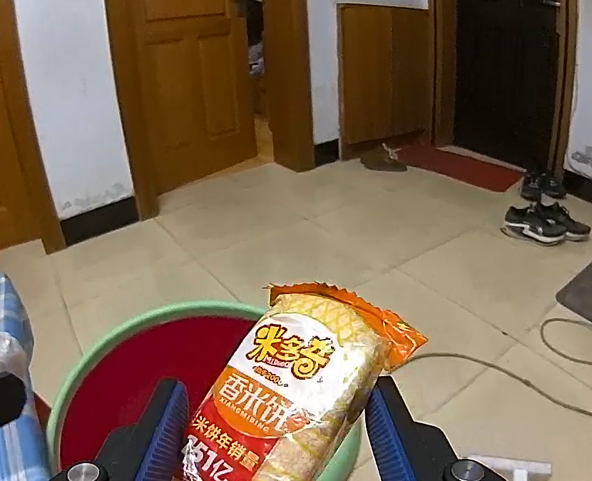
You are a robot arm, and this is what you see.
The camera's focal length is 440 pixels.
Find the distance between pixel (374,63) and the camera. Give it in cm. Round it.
228 centimeters
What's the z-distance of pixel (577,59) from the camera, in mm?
1716 millimeters
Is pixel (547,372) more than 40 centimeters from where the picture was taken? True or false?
True
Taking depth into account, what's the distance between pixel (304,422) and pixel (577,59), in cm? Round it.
233 centimeters
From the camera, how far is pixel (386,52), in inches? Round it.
90 inches
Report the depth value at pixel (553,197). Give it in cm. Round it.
187 centimeters
